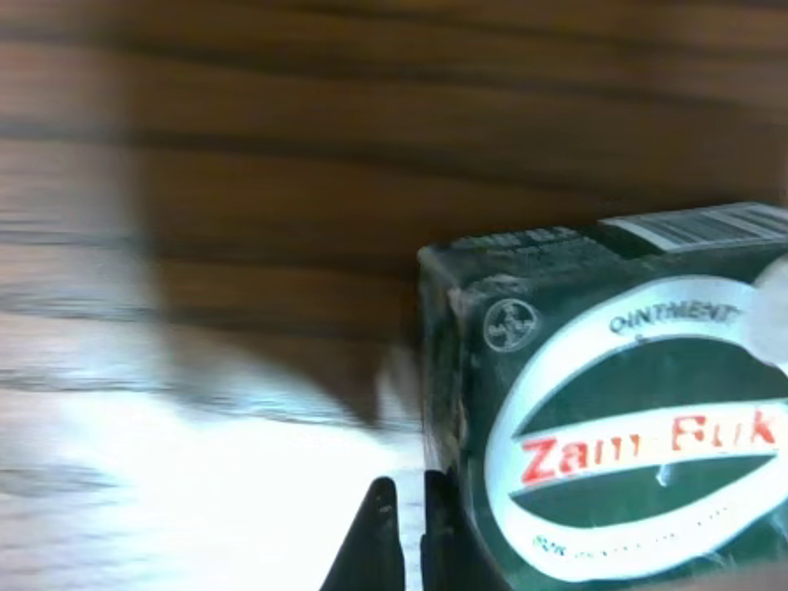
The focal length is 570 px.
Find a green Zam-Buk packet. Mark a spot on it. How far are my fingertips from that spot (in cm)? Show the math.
Where the fingertips would meet: pixel (393, 524), depth ≈ 9.5 cm
Green Zam-Buk packet: pixel (635, 335), depth ≈ 7.8 cm
Forward = object depth - fingertip depth = 7.8 - 9.5 = -1.7 cm
Right of the fingertips ≈ 3.3 cm
Down from the fingertips ≈ -3.2 cm
Total distance = sqrt(forward^2 + right^2 + down^2) = sqrt((-1.7)^2 + 3.3^2 + (-3.2)^2) = 4.9 cm
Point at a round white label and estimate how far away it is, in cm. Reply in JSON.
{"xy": [773, 428], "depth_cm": 8.7}
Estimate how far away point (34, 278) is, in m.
0.087
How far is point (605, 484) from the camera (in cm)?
8.4
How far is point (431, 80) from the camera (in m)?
0.085
